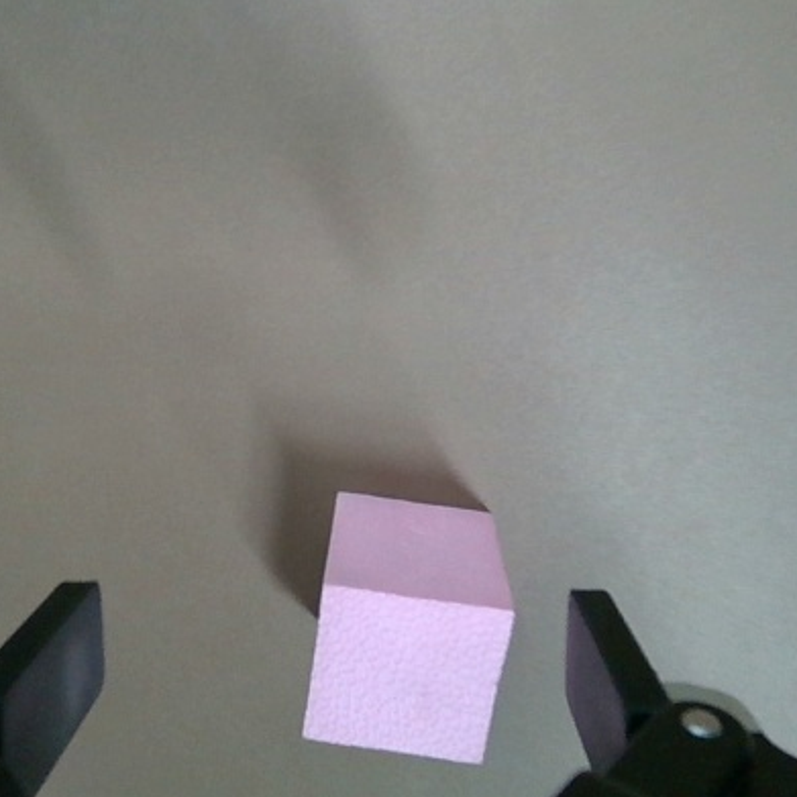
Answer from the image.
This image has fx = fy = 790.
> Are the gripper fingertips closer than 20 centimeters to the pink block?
Yes.
